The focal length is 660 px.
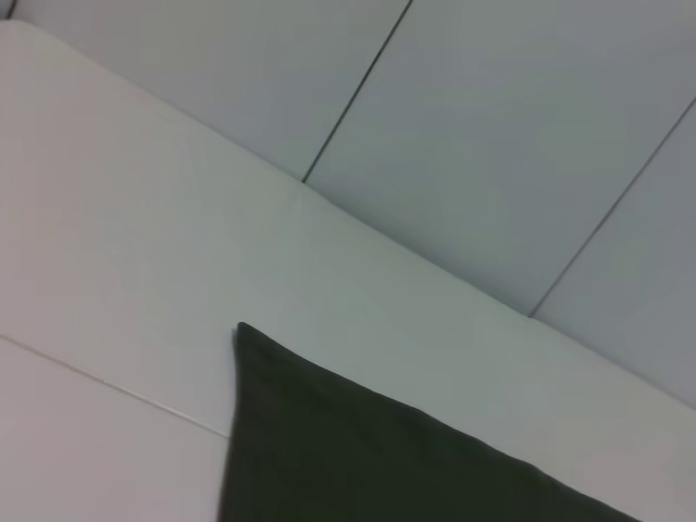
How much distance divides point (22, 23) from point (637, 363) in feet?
3.163

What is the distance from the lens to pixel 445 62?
2.755ft

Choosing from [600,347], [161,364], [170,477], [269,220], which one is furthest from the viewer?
[600,347]

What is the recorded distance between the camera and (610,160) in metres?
0.907

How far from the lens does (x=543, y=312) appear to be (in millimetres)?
992

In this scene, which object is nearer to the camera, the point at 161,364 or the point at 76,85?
the point at 161,364

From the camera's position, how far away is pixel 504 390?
615 mm

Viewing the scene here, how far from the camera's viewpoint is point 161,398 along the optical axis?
0.314 meters

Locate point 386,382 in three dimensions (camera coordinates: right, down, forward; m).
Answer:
(0.033, 0.085, 0.479)

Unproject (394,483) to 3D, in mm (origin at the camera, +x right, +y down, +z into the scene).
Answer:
(29, 120, 364)

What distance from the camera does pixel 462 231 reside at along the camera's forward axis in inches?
36.79

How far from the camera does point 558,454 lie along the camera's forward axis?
55.1 centimetres

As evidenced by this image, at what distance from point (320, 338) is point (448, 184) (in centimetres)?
48.5

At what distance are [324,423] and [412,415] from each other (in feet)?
0.311

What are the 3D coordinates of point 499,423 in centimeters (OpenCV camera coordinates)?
(12.8, 12.8, 53.7)

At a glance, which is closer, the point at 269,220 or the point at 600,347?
the point at 269,220

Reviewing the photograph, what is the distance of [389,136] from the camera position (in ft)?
2.872

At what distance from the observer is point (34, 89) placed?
607mm

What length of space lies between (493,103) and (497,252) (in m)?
0.212

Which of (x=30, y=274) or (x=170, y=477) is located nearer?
(x=170, y=477)

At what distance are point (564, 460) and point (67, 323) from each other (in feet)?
1.339

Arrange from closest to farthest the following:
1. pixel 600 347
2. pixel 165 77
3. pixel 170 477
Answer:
pixel 170 477
pixel 165 77
pixel 600 347

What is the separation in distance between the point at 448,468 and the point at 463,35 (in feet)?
1.932
